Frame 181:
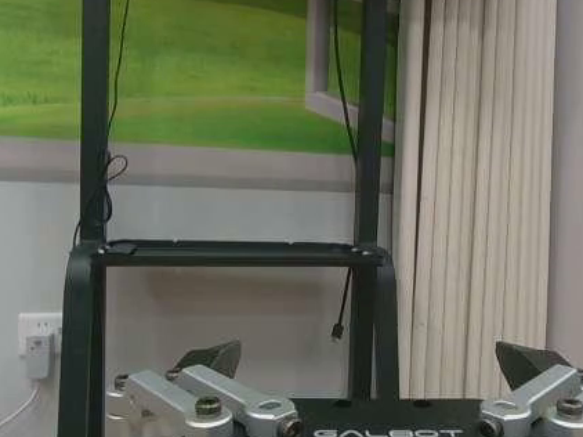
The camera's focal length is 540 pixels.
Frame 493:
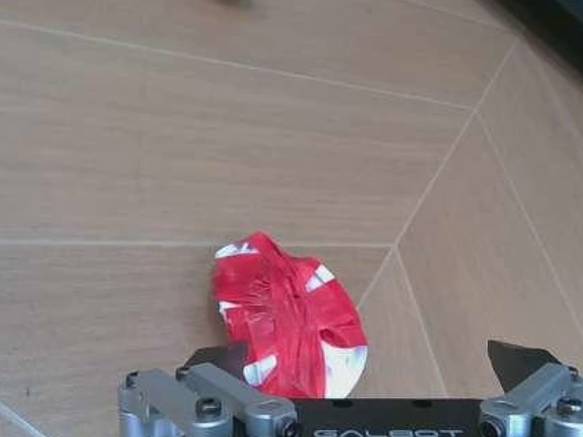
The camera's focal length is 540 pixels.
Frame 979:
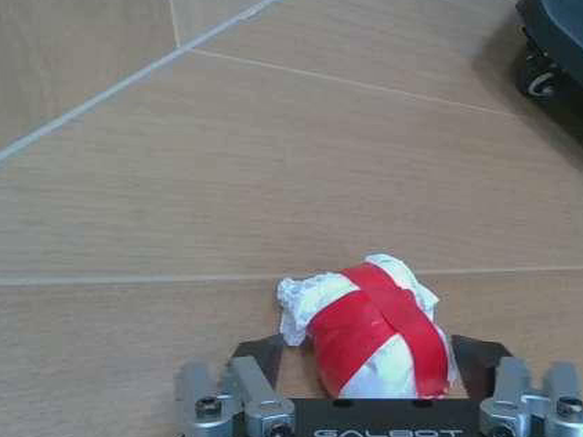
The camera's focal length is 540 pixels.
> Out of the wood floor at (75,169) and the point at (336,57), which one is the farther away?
the point at (336,57)
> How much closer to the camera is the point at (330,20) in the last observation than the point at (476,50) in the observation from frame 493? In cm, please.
14.5 centimetres
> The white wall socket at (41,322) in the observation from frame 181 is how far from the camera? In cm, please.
107.1 centimetres
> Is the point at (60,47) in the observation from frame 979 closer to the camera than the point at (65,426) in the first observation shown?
yes
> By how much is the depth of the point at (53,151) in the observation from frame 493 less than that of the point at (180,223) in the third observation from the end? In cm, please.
84.2 centimetres
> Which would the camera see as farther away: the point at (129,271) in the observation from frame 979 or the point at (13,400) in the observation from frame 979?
the point at (129,271) in the observation from frame 979
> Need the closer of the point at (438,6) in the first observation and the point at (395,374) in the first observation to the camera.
the point at (395,374) in the first observation
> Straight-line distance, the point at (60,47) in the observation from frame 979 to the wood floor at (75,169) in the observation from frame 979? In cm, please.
6.9 centimetres
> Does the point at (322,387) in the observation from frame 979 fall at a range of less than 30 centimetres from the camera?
yes
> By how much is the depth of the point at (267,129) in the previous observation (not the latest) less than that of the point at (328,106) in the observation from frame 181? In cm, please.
81.9 centimetres
